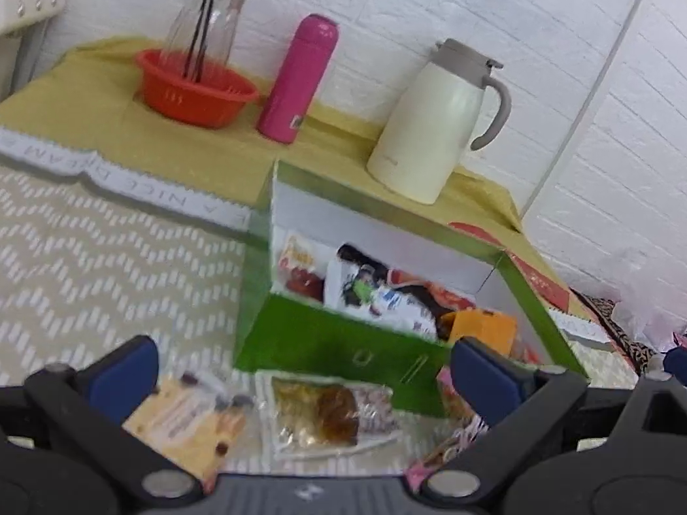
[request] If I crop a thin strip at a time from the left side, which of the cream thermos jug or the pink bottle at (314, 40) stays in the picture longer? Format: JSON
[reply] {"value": "the cream thermos jug"}
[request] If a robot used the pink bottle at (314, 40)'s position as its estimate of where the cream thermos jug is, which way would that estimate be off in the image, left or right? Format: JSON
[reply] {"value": "left"}
